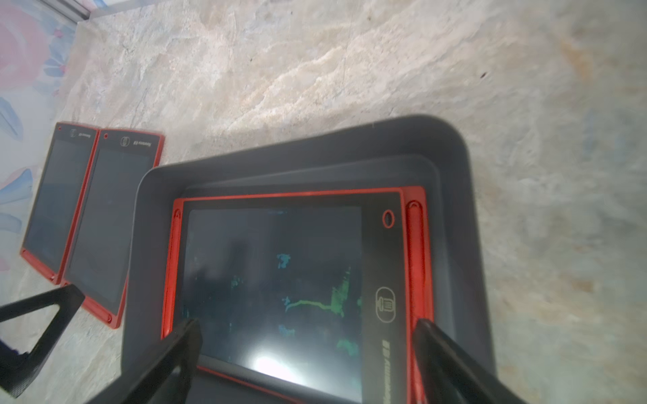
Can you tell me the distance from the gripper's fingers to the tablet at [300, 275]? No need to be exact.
9 centimeters
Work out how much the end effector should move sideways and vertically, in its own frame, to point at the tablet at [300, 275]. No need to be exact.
1 centimeter left, 4 centimeters down
